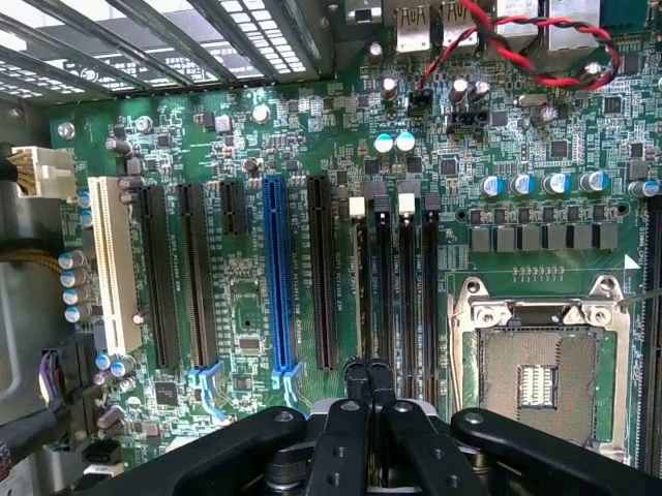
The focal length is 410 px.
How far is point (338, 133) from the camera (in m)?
0.18
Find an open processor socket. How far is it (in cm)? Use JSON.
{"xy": [538, 372], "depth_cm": 18.4}
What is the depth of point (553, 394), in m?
0.18
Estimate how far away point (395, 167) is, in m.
0.18
